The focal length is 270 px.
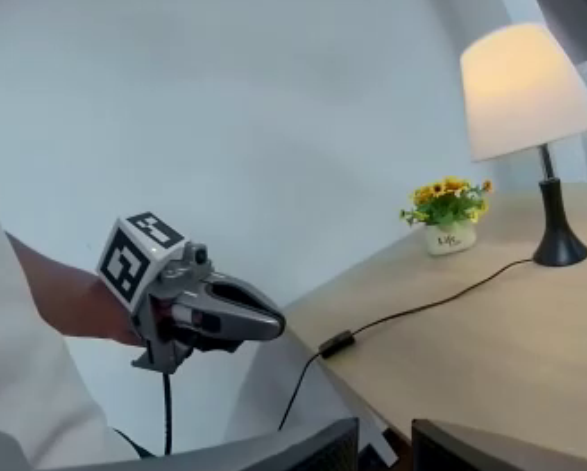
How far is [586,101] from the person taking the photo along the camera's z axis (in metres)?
0.20

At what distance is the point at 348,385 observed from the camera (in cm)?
31.5

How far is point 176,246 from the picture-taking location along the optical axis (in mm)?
294

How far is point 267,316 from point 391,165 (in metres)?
0.80

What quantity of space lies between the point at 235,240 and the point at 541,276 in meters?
0.71

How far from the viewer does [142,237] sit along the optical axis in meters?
0.27

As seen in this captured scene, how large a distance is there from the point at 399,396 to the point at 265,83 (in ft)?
2.90

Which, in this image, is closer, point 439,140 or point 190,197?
point 190,197

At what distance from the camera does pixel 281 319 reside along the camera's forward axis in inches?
11.05

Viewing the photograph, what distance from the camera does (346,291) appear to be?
66.1 centimetres

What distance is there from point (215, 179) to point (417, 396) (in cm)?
71.6

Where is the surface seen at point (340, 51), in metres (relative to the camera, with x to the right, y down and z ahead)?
(0.122, -0.650, 0.896)

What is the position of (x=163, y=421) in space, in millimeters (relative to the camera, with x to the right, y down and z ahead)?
(-408, 492, 679)

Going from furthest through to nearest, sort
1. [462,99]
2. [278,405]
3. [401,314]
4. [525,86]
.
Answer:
[462,99]
[278,405]
[401,314]
[525,86]

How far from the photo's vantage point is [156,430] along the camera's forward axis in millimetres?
671

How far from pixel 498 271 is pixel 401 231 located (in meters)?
0.53

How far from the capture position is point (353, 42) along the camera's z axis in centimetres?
91.1

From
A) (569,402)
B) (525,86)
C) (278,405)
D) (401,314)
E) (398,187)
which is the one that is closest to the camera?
(569,402)

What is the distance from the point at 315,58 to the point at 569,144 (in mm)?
1367

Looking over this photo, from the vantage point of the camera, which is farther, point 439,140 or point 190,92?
point 439,140

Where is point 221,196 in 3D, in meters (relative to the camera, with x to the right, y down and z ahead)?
(-0.196, -0.106, 0.776)

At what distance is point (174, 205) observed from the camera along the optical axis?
749mm

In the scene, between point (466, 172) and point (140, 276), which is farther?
point (466, 172)
